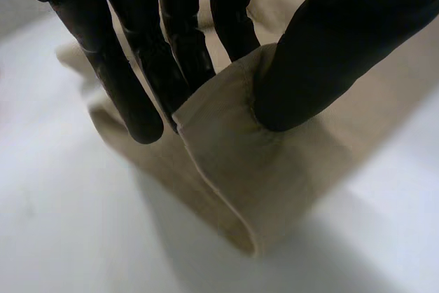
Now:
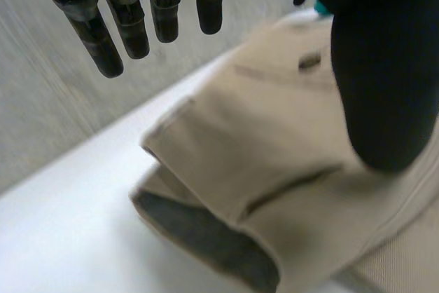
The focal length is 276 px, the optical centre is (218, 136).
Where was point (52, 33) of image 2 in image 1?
out of view
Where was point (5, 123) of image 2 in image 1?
out of view
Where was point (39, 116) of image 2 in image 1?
out of view
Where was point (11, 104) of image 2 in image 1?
out of view
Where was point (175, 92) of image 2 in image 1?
out of view
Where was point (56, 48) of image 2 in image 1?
out of view
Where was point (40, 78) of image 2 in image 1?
out of view
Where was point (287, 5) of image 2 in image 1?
out of view
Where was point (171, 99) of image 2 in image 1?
out of view
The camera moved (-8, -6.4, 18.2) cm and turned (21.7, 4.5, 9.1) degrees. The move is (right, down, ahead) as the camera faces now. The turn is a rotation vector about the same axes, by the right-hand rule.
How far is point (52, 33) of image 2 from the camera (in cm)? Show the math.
Same point in image 1: out of view, so can't triangulate
Depth ≈ 47.3 cm
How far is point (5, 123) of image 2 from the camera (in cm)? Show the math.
Same point in image 1: out of view, so can't triangulate
Depth ≈ 44.7 cm
